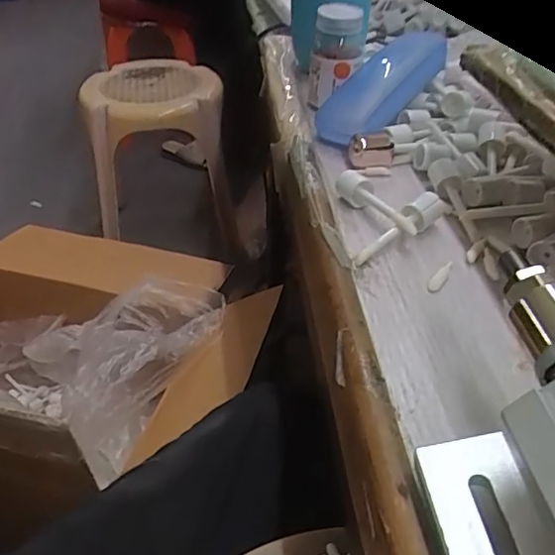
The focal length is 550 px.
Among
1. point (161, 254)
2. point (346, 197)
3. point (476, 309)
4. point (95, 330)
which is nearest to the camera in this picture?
point (476, 309)

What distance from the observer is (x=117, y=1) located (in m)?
2.098

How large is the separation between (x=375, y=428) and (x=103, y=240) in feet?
3.186

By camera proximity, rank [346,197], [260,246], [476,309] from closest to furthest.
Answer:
1. [476,309]
2. [346,197]
3. [260,246]

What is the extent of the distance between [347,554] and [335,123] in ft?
1.027

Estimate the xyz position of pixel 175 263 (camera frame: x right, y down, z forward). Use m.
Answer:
(-0.196, -0.028, 1.070)

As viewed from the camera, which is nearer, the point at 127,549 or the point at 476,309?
the point at 476,309

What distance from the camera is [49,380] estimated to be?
102.2 centimetres

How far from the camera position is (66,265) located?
1.176 metres

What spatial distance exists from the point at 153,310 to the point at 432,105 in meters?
0.555

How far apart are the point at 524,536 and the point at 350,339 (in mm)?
120

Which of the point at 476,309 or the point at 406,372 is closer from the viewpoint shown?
the point at 406,372

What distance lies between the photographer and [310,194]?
1.283 feet

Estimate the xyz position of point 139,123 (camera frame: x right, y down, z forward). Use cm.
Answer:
(-30.0, -33.5, 120.2)

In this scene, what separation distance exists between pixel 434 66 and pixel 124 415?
1.569 feet

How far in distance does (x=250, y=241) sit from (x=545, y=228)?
45.21 inches

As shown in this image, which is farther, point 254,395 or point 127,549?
point 254,395

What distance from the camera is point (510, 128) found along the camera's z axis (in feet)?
1.378

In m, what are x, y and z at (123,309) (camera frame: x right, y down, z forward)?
(-0.242, 0.051, 0.869)

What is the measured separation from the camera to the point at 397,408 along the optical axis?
263mm

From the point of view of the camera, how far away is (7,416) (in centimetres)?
54.4

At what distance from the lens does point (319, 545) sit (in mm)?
367

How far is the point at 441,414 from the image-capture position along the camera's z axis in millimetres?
261
